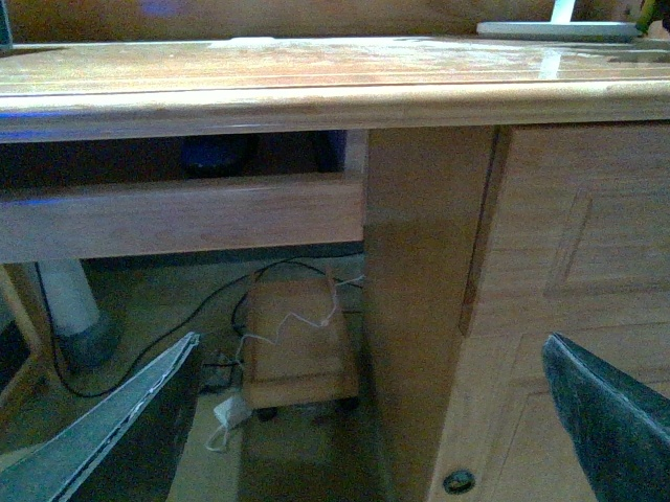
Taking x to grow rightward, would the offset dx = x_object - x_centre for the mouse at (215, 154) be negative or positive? negative
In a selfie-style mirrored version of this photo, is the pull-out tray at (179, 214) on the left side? no
